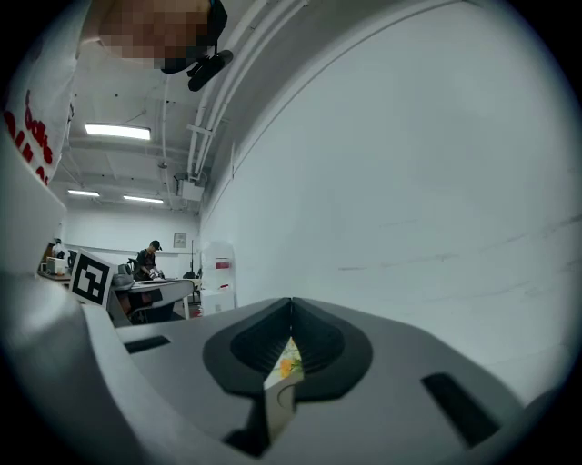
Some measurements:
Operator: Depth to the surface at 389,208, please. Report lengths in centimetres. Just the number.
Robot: 32.2
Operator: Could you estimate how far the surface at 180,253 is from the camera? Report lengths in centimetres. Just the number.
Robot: 391.3
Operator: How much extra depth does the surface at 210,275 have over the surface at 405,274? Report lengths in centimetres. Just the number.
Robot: 82.1
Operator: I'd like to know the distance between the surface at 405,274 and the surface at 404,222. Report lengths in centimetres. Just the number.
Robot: 13.3
